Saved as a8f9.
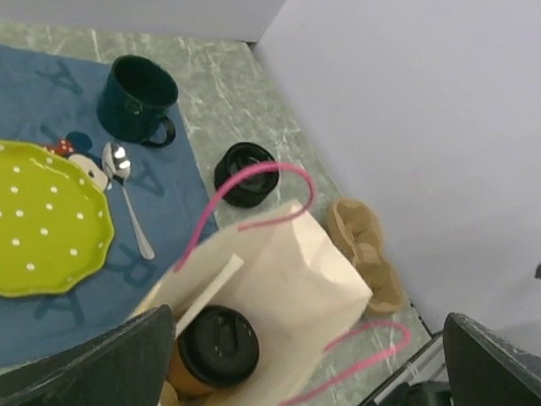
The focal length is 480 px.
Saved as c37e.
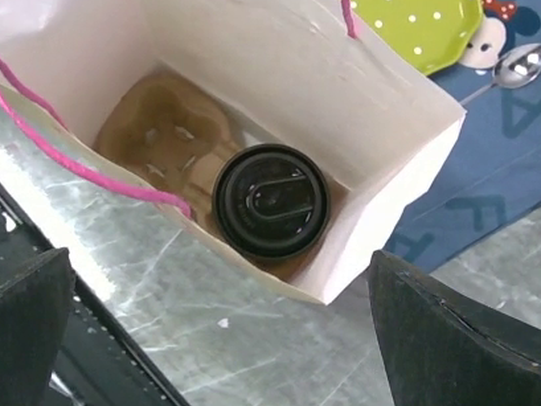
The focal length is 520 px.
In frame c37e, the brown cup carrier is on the left.
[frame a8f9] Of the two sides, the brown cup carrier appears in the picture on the right.
